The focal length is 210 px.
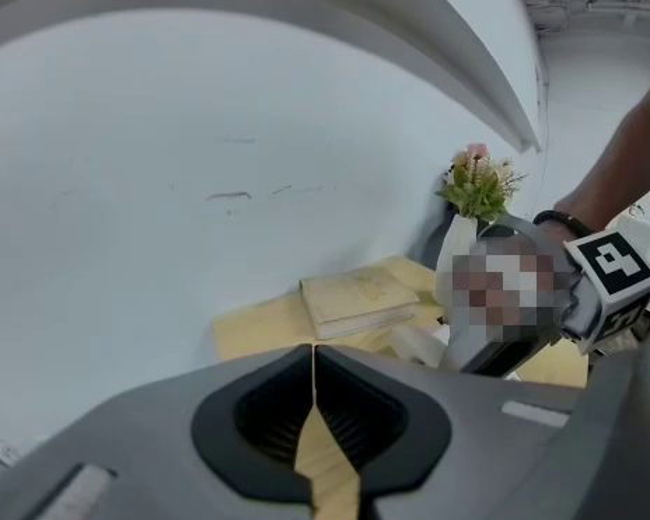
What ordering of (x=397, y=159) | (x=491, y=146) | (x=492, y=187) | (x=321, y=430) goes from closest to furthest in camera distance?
(x=321, y=430)
(x=492, y=187)
(x=397, y=159)
(x=491, y=146)

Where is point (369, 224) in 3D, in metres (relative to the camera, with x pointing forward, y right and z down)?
(0.584, 0.125, -0.098)

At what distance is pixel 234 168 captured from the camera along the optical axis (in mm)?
339

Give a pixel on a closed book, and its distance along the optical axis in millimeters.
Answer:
(355, 299), 433 millimeters

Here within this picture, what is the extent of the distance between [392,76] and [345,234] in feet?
1.530

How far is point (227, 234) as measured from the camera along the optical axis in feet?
1.235

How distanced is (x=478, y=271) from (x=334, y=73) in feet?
1.563

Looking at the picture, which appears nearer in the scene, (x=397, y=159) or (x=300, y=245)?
(x=300, y=245)

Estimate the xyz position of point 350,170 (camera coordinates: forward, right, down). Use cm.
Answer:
(48.4, 6.4, -21.7)

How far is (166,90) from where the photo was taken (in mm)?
223

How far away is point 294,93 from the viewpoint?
342mm

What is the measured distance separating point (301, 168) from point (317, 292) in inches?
10.35

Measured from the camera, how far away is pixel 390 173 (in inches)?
22.16

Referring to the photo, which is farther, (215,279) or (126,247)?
(215,279)

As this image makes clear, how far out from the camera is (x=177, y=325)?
0.375 meters

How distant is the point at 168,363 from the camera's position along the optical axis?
38.8 centimetres

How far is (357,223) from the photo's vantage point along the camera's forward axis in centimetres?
55.8

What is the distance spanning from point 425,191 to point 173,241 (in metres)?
0.759
